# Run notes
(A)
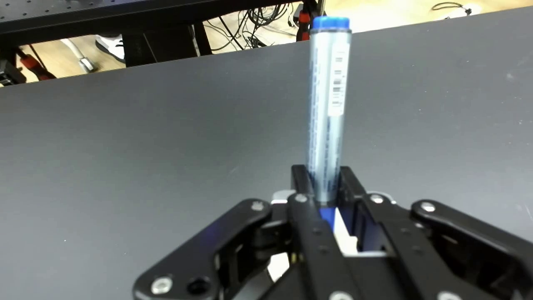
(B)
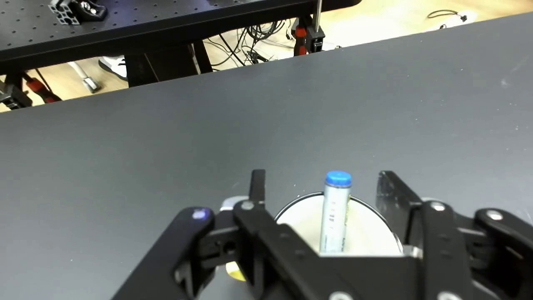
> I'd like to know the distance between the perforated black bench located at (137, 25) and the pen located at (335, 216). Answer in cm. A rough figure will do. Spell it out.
forty-one centimetres
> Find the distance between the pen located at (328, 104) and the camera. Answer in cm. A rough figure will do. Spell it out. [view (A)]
fifteen centimetres
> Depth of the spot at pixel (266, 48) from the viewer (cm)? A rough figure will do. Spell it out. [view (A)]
forty-three centimetres
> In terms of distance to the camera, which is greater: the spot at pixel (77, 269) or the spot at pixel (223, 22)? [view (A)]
the spot at pixel (223, 22)
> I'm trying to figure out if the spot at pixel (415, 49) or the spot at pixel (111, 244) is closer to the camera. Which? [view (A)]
the spot at pixel (111, 244)
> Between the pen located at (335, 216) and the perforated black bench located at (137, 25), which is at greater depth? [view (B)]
the perforated black bench
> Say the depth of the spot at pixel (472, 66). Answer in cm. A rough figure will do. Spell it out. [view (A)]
thirty-nine centimetres
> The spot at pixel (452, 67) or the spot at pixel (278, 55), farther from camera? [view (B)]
the spot at pixel (278, 55)
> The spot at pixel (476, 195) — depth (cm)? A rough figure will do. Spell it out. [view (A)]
thirty centimetres
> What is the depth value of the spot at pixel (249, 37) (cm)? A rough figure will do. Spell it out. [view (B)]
one hundred fifty-five centimetres
